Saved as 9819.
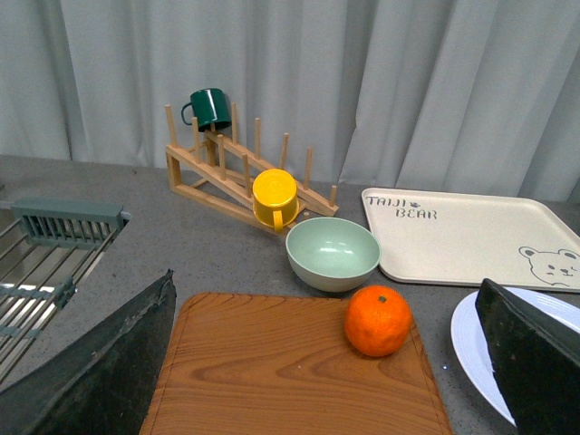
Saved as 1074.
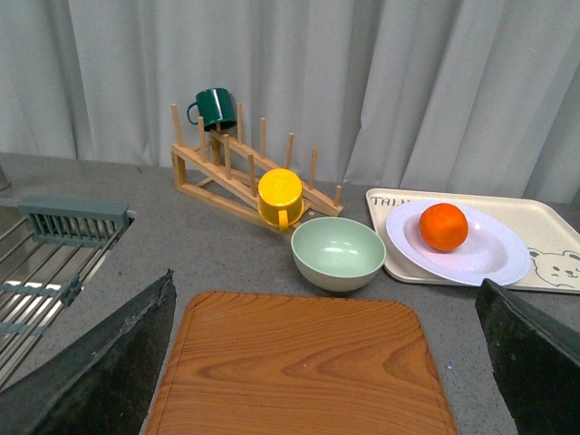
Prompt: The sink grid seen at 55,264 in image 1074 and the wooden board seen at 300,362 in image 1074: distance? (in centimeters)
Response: Best guess: 49.5 cm.

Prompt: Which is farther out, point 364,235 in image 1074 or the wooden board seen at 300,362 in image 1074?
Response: That's point 364,235 in image 1074.

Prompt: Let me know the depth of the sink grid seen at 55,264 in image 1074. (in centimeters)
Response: The sink grid seen at 55,264 in image 1074 sits about 63.8 cm away.

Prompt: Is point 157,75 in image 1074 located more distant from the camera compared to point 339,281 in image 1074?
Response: Yep

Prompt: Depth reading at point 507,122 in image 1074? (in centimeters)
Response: I'd say 69.8 cm.

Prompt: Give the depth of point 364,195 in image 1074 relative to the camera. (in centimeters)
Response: Estimated at 77.1 cm.

